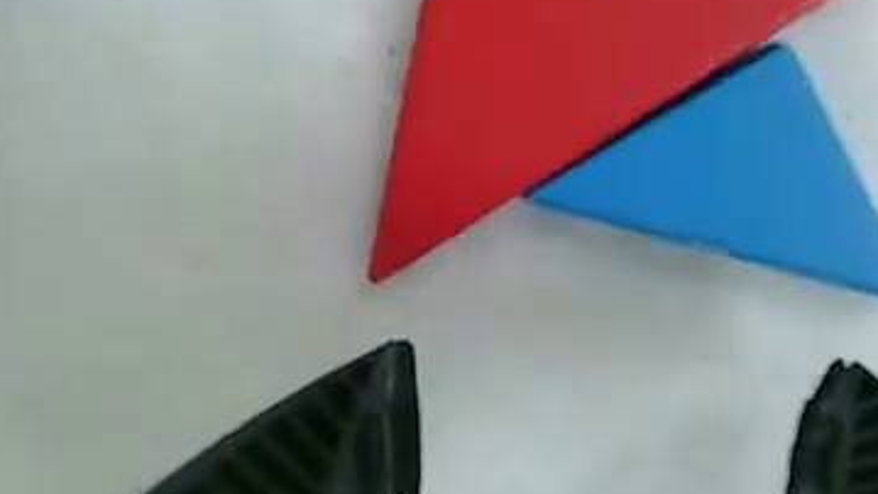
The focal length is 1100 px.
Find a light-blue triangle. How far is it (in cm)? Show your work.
Pixel: (739, 172)
Edges: (724, 249), (779, 44)
Size in pixels = √((779 - 724)² + (249 - 44)²) = 212 px
Physical size ≈ 2.8 cm
Distance from the camera = focal length · physical size / size in pixels = 1100 · 2.8 / 212 = 14.5 cm
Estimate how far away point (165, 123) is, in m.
0.145
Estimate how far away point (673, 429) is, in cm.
16.0
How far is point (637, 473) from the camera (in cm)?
16.2
